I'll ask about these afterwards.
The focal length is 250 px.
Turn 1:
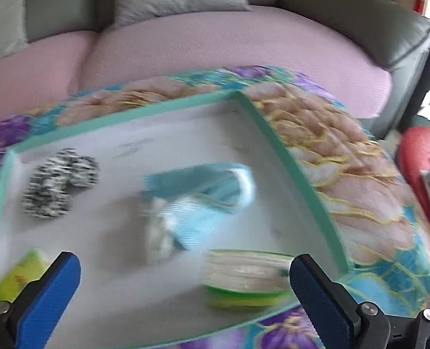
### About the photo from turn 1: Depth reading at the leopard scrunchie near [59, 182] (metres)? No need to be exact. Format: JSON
{"result_m": 0.19}

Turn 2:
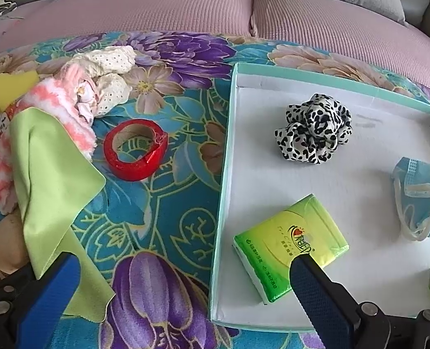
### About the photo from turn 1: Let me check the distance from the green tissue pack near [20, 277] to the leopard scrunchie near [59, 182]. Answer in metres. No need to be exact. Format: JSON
{"result_m": 0.09}

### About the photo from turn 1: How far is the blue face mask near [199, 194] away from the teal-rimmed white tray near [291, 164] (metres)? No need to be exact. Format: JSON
{"result_m": 0.10}

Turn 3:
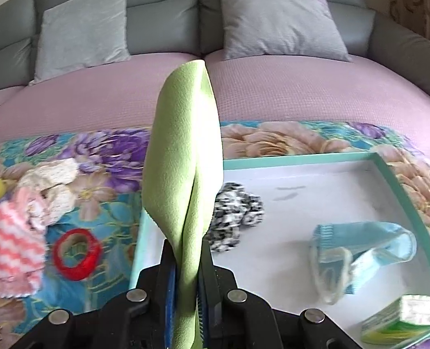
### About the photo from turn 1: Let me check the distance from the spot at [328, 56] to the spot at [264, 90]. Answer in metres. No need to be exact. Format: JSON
{"result_m": 0.29}

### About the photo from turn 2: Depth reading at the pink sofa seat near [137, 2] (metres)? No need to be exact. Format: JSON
{"result_m": 0.44}

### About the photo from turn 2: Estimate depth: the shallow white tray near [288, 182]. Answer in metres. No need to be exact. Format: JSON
{"result_m": 0.19}

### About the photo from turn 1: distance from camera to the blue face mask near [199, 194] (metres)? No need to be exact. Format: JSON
{"result_m": 0.17}

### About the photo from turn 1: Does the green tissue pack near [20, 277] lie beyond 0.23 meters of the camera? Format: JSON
{"result": false}

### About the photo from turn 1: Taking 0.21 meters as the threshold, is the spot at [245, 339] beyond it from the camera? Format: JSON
{"result": false}

